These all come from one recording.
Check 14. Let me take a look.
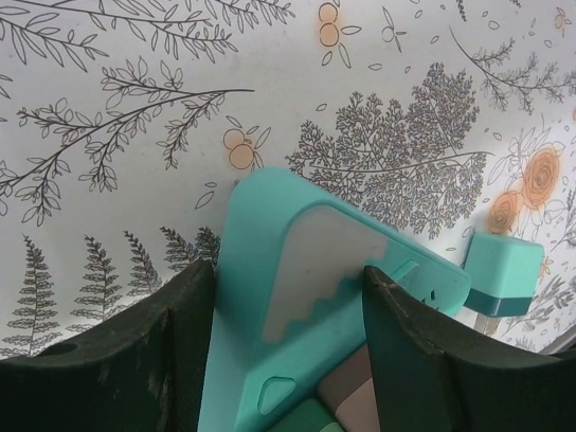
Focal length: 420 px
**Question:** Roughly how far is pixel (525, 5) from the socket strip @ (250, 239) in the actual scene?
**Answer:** 20.8 cm

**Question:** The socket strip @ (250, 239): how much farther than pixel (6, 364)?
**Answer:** 8.5 cm

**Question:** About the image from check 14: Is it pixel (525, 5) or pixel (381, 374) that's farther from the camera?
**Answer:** Pixel (525, 5)

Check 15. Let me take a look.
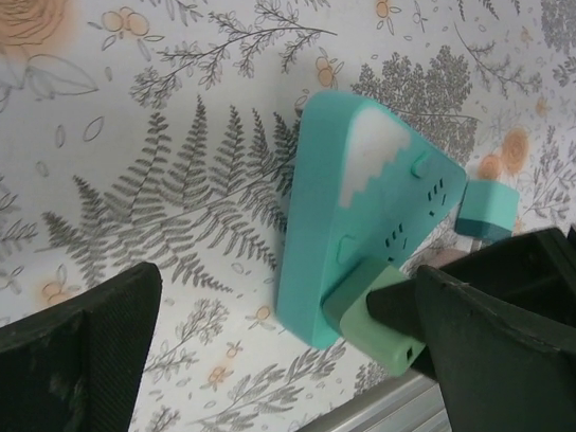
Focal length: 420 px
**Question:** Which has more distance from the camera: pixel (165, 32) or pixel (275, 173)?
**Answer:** Pixel (275, 173)

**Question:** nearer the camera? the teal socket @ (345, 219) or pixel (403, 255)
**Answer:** The teal socket @ (345, 219)

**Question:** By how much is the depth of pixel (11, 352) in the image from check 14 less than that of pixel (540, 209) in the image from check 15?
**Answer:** 26.2 cm

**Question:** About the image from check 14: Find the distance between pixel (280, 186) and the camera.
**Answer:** 13.0 cm

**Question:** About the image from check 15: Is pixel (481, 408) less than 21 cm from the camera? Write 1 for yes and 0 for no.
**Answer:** 1

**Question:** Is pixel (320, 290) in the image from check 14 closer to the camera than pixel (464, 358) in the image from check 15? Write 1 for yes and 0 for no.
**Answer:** 0

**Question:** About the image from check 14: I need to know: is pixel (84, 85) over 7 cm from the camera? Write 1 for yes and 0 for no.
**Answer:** 1

